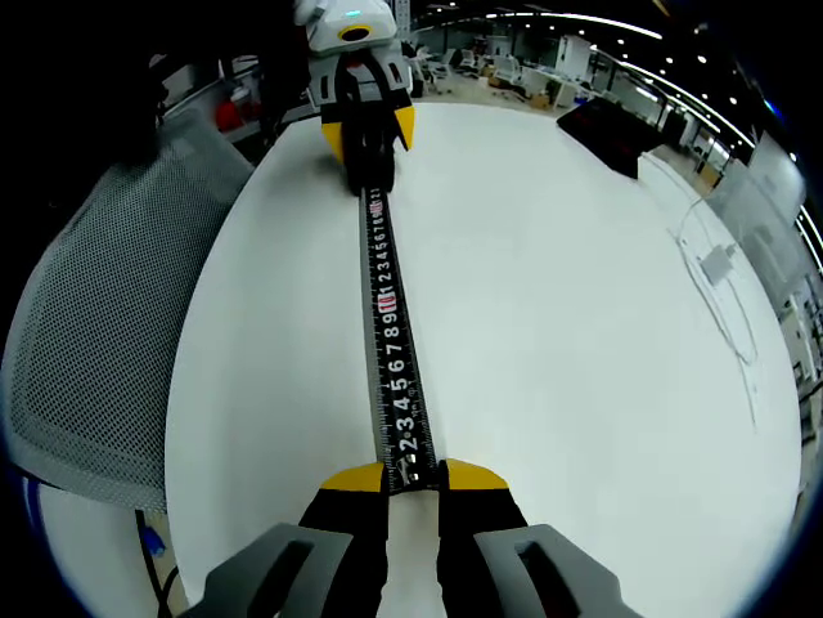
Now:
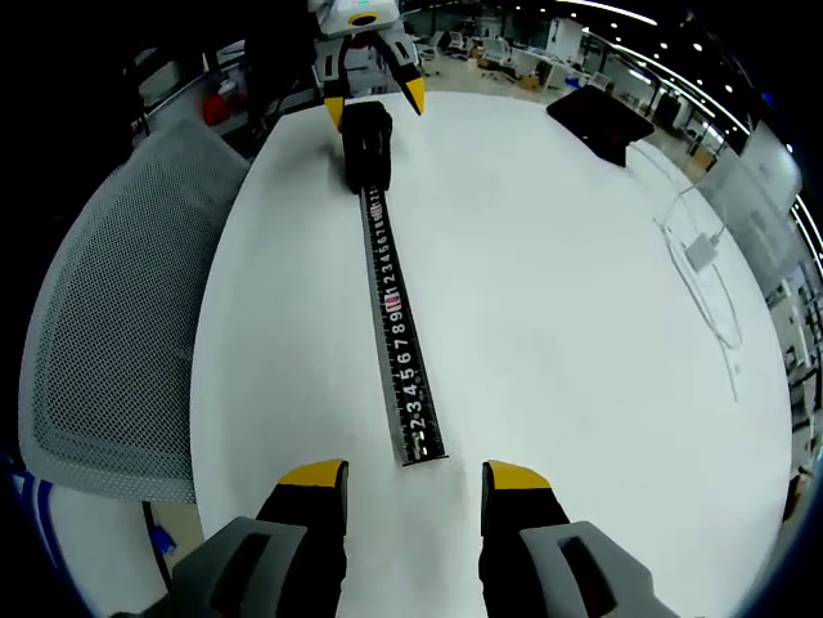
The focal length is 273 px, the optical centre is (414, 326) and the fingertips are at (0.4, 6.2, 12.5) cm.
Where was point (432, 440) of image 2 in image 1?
[426, 465]
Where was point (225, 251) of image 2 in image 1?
[220, 251]
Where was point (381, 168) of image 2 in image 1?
[383, 167]
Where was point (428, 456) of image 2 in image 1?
[419, 484]
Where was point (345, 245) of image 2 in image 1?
[341, 251]
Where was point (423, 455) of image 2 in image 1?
[414, 481]
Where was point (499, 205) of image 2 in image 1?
[507, 212]
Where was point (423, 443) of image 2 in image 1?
[414, 468]
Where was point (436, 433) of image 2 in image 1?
[430, 456]
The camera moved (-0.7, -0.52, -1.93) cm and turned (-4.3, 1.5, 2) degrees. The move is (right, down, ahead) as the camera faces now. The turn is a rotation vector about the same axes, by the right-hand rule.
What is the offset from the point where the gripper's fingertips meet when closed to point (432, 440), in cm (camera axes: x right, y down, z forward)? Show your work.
In image 1: (426, 465)
Lens distortion: small
With the camera's turn undone = (426, 465) rotated by (4.3, -1.5, -2) degrees = (423, 440)
Parallax in x = 423 − 432 = -9 px, too small to triangulate
Estimated depth ≈ 14.6 cm
Right of the camera ≈ 1.1 cm
Down from the camera ≈ 6.5 cm
Offset = (right, down, depth) − fingertips = (1.1, 6.5, 14.6) − (0.4, 6.2, 12.5) = (0.7, 0.3, 2.1) cm
Between the fingers? no
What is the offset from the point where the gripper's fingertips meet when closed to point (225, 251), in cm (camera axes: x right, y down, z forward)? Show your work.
In image 1: (220, 251)
Lens distortion: too large to triangulate
Estimated depth ≈ 22.0 cm
Right of the camera ≈ -19.0 cm
Down from the camera ≈ -7.6 cm
Offset = (right, down, depth) − fingertips = (-19.0, -7.6, 22.0) − (0.4, 6.2, 12.5) = (-19.4, -13.8, 9.5) cm
Between the fingers? no
